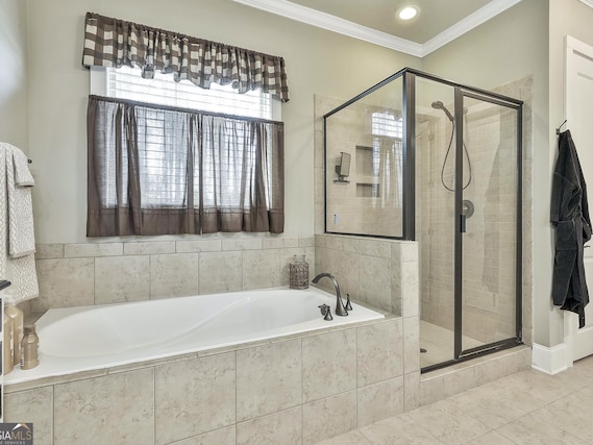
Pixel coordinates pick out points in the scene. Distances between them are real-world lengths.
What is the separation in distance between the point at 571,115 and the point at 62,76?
3665mm

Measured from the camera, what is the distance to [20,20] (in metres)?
1.98

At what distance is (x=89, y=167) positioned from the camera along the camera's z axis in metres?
2.18

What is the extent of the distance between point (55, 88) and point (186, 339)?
187 cm

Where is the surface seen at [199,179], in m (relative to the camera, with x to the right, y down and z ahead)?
(-0.73, -0.32, 2.47)

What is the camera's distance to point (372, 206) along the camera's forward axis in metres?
2.69

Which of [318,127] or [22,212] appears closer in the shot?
[22,212]

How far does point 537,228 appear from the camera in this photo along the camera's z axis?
8.01 feet

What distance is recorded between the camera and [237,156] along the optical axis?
2.60 metres

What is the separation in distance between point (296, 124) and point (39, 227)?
2.04 m

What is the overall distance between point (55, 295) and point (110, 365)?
117 cm

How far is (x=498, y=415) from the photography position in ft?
6.18

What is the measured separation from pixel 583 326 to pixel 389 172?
1.81 m

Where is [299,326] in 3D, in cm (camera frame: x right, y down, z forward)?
(2, 57, 178)

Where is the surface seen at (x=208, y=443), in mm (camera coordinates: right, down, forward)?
(-391, 991, 1458)

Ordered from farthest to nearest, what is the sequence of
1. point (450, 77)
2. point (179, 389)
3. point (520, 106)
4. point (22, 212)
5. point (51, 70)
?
point (450, 77) → point (520, 106) → point (51, 70) → point (22, 212) → point (179, 389)

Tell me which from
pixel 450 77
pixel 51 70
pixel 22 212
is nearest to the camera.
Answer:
pixel 22 212

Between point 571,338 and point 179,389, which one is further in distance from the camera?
point 571,338

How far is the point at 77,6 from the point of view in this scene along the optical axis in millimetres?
2186

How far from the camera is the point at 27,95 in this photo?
2076mm

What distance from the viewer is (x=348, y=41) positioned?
10.1 ft

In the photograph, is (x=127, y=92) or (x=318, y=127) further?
(x=318, y=127)

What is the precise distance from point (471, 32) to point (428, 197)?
1.71 meters
